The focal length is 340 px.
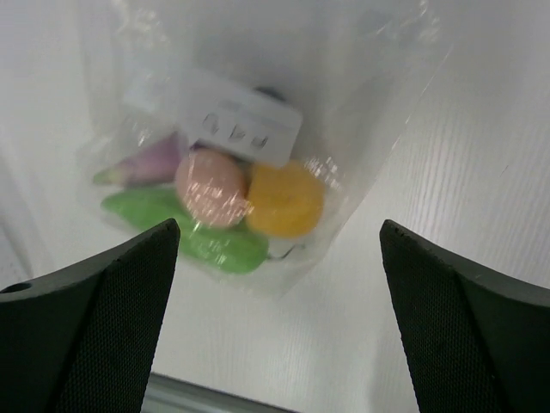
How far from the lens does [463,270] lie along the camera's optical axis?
0.091 metres

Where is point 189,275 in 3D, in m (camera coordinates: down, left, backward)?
(0.070, 0.094, -0.351)

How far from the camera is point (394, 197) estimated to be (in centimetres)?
28.0

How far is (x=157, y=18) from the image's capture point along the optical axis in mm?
282

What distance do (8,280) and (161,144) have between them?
11.29 inches

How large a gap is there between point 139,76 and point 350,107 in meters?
0.190

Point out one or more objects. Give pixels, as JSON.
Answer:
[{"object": "white label", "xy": [245, 129]}]

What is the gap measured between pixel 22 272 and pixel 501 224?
51.4 cm

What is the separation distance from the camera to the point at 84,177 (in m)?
0.347

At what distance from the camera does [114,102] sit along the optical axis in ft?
1.030

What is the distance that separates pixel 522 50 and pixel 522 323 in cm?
24.6

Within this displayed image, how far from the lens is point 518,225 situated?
26.3 cm

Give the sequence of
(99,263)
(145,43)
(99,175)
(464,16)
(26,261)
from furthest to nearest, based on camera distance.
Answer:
(26,261)
(99,175)
(145,43)
(464,16)
(99,263)

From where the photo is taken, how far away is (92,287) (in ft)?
0.284

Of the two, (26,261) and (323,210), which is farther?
(26,261)

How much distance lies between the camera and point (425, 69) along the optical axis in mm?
247

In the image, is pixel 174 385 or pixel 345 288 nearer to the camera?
pixel 345 288

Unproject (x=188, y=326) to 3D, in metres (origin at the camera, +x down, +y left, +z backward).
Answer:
(0.130, 0.100, -0.372)
